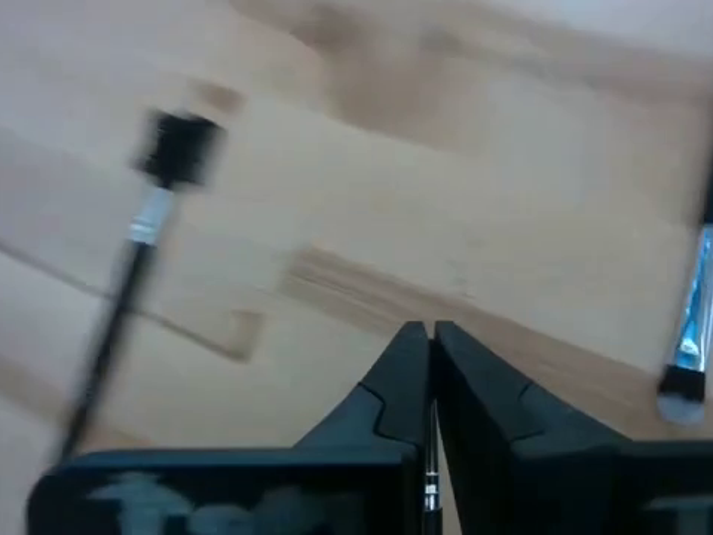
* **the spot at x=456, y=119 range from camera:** 16.2 centimetres
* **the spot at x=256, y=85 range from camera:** 18.3 centimetres
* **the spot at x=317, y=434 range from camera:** 6.2 centimetres
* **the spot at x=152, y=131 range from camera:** 18.8 centimetres
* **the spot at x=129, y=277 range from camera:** 17.6 centimetres
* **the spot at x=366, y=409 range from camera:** 6.7 centimetres
